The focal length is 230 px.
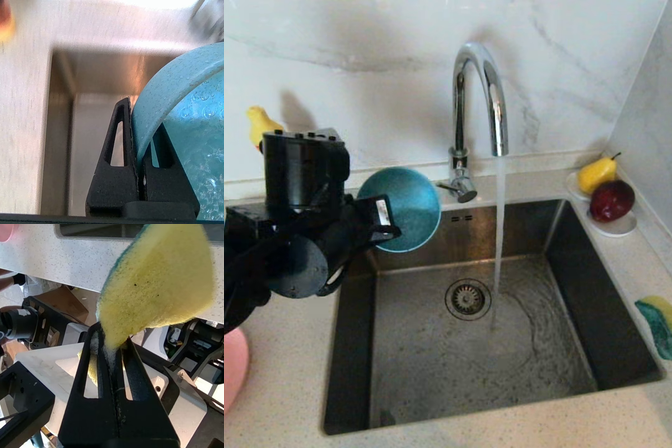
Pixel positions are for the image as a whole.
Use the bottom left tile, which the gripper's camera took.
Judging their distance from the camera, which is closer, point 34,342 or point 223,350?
point 34,342

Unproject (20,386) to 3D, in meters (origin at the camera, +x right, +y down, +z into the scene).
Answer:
(-0.126, 0.069, 0.297)

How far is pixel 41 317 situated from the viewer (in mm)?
642

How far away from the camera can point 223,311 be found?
0.320 m

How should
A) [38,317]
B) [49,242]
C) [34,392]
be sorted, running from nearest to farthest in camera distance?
[34,392] → [49,242] → [38,317]

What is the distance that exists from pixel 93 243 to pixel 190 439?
0.396 meters

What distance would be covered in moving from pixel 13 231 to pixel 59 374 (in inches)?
16.49

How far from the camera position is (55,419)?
28.3 cm

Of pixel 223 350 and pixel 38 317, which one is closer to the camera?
pixel 38 317

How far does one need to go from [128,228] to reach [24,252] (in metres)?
0.277

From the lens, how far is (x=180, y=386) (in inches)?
17.24

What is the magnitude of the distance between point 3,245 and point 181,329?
0.841m

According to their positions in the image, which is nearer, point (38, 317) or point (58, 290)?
point (38, 317)

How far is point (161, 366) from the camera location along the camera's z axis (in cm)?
49.5

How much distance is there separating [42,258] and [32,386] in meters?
0.360

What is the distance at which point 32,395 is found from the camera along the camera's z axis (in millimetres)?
283

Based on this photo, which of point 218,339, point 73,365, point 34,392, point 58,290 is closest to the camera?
point 34,392

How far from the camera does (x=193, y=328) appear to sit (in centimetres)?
107.8

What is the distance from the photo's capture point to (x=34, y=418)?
0.864ft

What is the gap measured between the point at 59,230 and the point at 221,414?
1.553 feet

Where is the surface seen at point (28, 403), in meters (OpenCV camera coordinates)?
(-0.110, 0.089, 0.285)

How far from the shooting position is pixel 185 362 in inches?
40.40

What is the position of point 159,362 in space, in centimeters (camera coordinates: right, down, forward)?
(11.0, 6.1, 54.9)
